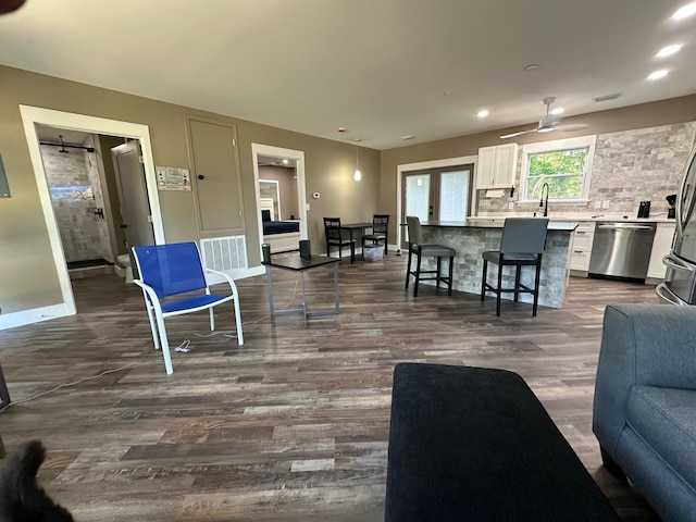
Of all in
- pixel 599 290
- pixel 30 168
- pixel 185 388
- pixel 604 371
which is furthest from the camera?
pixel 599 290

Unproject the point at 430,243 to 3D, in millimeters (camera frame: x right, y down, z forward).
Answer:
(1247, -273, 4246)

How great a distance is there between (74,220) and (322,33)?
631 cm

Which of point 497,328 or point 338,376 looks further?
point 497,328

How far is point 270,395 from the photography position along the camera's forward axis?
1794 millimetres

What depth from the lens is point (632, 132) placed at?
4172 millimetres

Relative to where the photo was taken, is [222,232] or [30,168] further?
[222,232]

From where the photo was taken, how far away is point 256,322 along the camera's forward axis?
2.94m

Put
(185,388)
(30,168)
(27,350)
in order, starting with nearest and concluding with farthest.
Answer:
(185,388) < (27,350) < (30,168)

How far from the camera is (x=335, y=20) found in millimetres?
2182

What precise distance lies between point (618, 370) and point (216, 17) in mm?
3242

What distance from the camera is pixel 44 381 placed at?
1.98 metres

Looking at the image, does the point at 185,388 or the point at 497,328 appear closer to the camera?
the point at 185,388

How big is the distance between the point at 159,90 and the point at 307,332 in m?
3.46

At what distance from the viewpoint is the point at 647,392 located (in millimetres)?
1000

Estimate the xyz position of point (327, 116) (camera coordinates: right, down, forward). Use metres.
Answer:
(-0.33, -2.35, 4.56)

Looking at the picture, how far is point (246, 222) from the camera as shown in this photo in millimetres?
4859

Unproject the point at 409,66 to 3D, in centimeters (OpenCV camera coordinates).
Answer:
(65, -204, 294)

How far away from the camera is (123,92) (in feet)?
11.3

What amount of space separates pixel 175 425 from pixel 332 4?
2920 mm

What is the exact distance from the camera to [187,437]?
1468 mm

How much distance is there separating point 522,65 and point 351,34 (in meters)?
1.91

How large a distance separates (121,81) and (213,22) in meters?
1.81
